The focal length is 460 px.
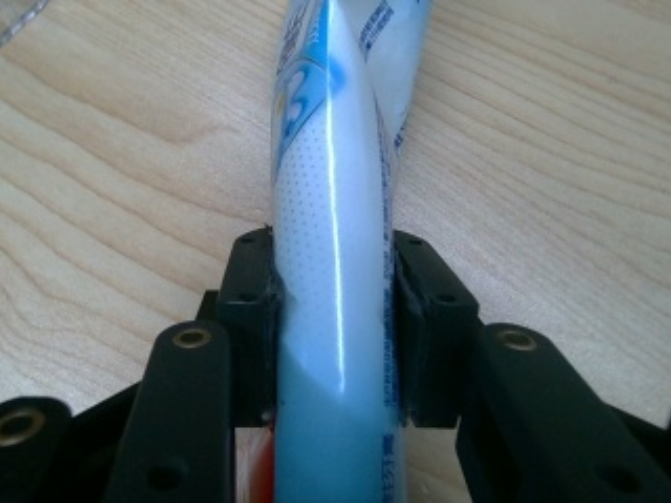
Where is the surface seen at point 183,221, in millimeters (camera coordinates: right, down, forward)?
(-42, -8, 121)

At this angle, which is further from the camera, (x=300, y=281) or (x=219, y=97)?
(x=219, y=97)

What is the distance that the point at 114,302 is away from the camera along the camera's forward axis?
0.114m

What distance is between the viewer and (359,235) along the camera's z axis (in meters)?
0.077

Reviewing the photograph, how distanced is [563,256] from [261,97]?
9.4cm

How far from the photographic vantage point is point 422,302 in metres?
0.076

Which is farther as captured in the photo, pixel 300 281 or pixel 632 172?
pixel 632 172

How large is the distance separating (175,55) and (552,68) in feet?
0.371

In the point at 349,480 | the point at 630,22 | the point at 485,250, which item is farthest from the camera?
the point at 630,22

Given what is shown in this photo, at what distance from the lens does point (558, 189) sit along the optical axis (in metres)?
0.130

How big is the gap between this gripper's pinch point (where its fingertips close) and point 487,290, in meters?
0.042

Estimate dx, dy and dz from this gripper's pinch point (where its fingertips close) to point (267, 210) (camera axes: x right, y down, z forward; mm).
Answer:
(-16, -18, 11)

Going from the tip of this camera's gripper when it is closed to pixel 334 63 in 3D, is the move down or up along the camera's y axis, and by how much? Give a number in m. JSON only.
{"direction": "up", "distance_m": 0.040}

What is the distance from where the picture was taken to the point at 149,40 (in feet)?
0.448

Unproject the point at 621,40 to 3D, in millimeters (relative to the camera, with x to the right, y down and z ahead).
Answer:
(85, -63, 144)

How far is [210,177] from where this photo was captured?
125 mm

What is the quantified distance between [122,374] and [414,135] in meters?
0.101

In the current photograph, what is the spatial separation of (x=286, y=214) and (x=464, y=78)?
86 mm

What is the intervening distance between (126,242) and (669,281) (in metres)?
0.142

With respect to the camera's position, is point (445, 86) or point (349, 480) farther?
point (445, 86)

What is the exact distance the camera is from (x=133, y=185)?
0.405 ft

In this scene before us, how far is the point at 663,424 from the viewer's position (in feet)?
0.376

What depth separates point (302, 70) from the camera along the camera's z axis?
0.083 metres

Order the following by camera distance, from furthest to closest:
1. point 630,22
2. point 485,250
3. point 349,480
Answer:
point 630,22 > point 485,250 > point 349,480

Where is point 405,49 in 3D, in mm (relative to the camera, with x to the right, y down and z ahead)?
(14, -42, 96)

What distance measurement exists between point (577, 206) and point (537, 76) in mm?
41

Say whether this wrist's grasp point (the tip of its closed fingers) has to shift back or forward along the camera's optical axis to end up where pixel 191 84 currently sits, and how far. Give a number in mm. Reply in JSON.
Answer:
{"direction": "forward", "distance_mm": 20}
